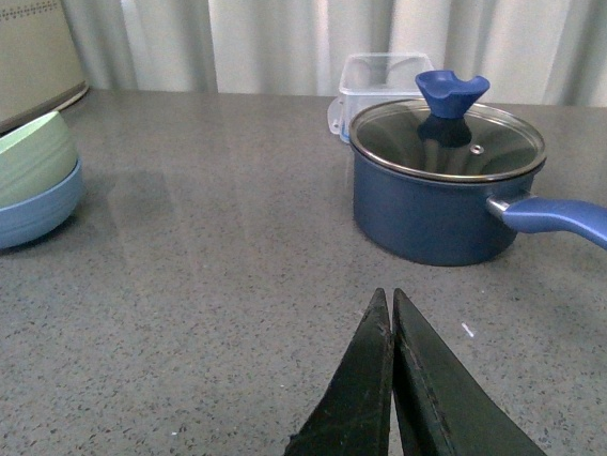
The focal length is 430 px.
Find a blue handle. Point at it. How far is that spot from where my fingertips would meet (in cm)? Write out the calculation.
Where the fingertips would meet: at (375, 300), depth ≈ 10.0 cm
Blue handle: at (450, 96), depth ≈ 34.2 cm
Forward = object depth − fingertip depth = 34.2 − 10.0 = 24.2 cm
Right of the fingertips ≈ 7.9 cm
Down from the fingertips ≈ -10.9 cm
Straight-line distance = √(forward² + right² + down²) = √(24.2² + 7.9² + (-10.9)²) = 27.7 cm
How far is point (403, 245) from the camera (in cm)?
36.0
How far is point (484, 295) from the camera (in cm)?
33.4
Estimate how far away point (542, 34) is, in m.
0.669
